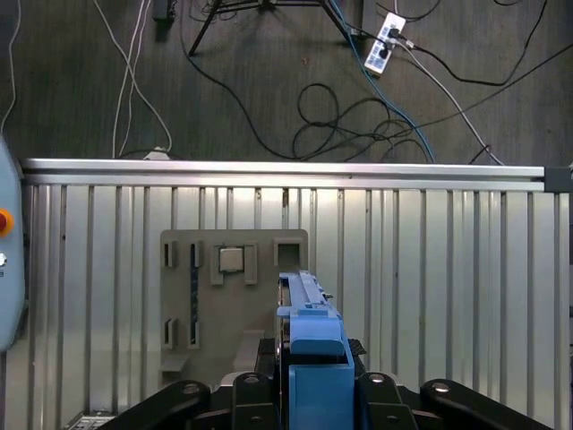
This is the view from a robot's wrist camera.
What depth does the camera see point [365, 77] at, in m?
1.365

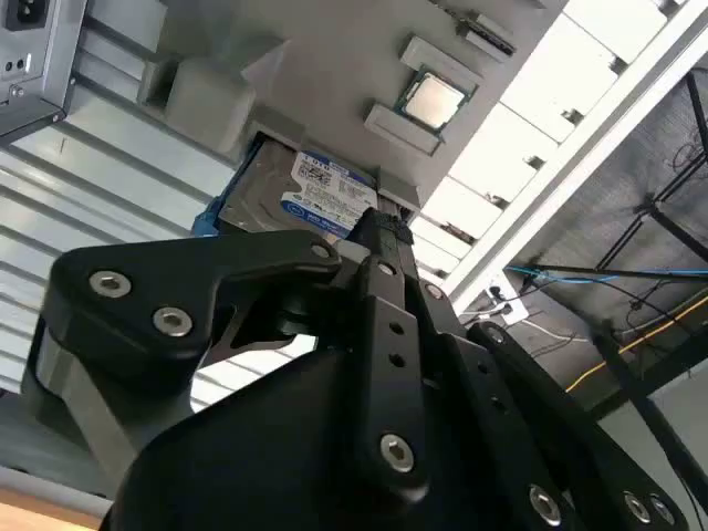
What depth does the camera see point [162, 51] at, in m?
0.290

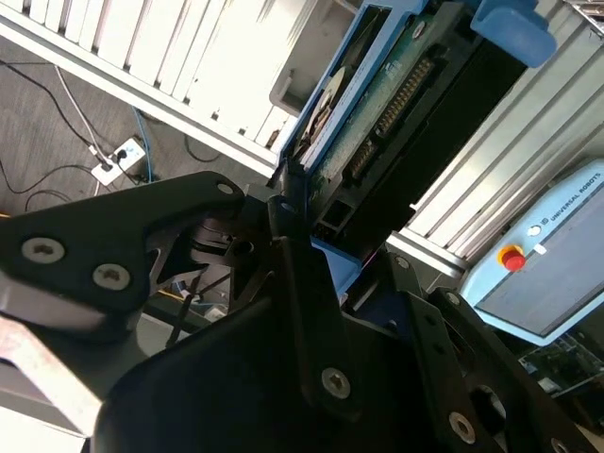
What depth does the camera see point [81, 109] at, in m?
1.328

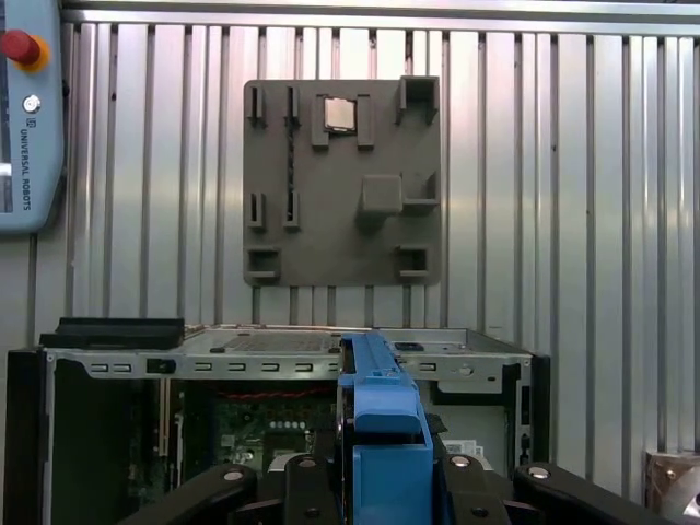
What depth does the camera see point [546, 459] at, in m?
0.289

